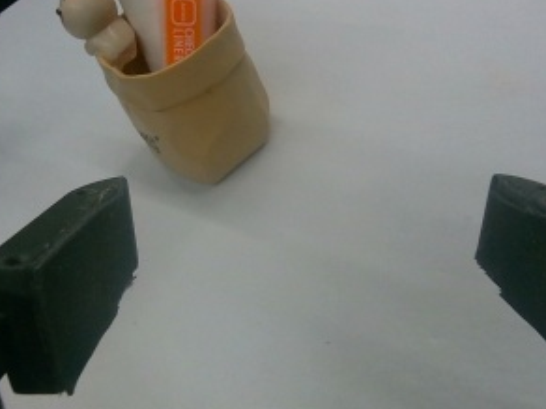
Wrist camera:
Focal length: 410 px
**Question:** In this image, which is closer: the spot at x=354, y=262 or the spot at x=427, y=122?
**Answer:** spot at x=354, y=262

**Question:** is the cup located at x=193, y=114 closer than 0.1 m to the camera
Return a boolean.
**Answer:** False

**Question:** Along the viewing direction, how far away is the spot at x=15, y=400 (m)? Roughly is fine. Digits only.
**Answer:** 0.18

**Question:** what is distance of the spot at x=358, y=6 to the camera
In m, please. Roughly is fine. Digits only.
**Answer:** 0.30

